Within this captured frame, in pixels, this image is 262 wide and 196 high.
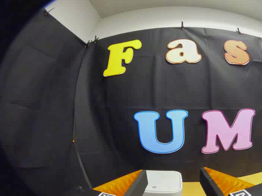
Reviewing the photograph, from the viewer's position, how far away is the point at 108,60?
3.073 feet

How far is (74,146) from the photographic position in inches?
30.17

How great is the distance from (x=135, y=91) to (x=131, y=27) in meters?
0.707

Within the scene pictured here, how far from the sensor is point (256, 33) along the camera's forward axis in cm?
48.5

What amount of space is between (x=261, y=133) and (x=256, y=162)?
274 millimetres

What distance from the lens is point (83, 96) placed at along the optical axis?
2.934 feet

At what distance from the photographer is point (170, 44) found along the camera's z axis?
755mm

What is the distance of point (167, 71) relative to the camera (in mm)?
742

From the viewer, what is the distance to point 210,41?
0.648m

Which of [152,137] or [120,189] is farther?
[152,137]

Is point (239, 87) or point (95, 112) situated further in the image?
point (95, 112)

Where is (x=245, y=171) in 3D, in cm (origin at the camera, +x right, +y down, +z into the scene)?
(74.6, 59.9, 39.6)

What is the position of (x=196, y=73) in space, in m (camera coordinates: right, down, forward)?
(0.396, -0.184, 0.657)

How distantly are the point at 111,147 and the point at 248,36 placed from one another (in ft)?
5.017

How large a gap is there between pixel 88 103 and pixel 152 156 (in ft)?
2.091

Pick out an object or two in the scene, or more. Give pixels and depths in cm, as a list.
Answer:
- black cloth booth wall (196,91): 64.6 cm

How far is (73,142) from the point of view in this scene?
30.43 inches

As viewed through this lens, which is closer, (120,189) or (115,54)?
(120,189)
